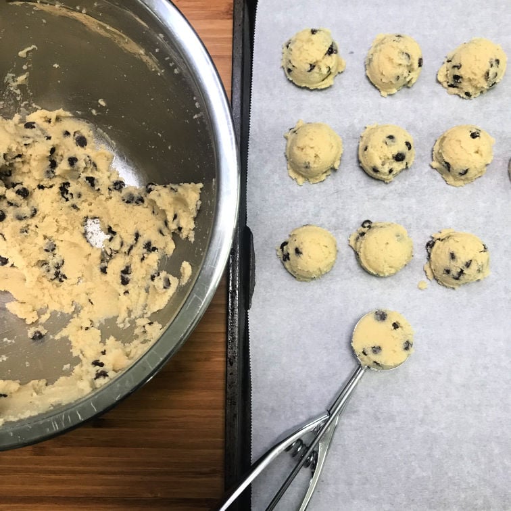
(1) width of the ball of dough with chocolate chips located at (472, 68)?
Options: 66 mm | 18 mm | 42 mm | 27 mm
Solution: 42 mm
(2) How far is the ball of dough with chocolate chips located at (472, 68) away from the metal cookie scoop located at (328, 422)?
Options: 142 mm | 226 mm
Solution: 226 mm
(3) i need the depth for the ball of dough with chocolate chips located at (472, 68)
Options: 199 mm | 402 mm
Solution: 402 mm
